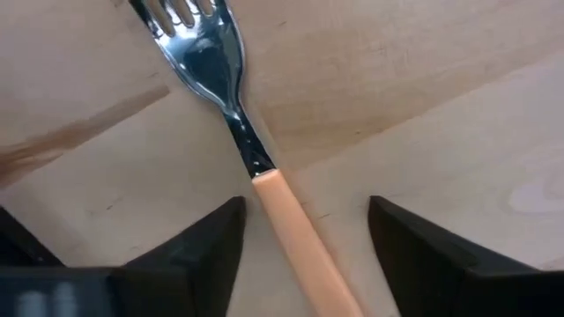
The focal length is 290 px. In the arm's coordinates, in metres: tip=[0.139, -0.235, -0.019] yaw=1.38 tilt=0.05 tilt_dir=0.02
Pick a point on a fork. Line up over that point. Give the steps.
Fork: pixel (256, 167)
Going straight down, the gripper lands at: (309, 204)
Gap right in the image ~ -0.020 m
Gap up in the image ~ 0.017 m
Image right, in the arm's axes = (cos(yaw), sin(yaw)) = (cos(1.38), sin(1.38)) = (0.190, 0.982)
Image up, in the arm's axes = (-sin(yaw), cos(yaw)) = (-0.982, 0.190)
Move = gap right * image right + gap up * image up = -0.020 * (0.190, 0.982) + 0.017 * (-0.982, 0.190) = (-0.020, -0.016) m
Goal = tip + move = (0.139, -0.235) + (-0.020, -0.016) = (0.119, -0.251) m
Distance to move = sqrt((-0.020)**2 + (-0.016)**2) = 0.026 m
Lined up before the move (within 0.02 m)? 0.026 >= 0.02, so no
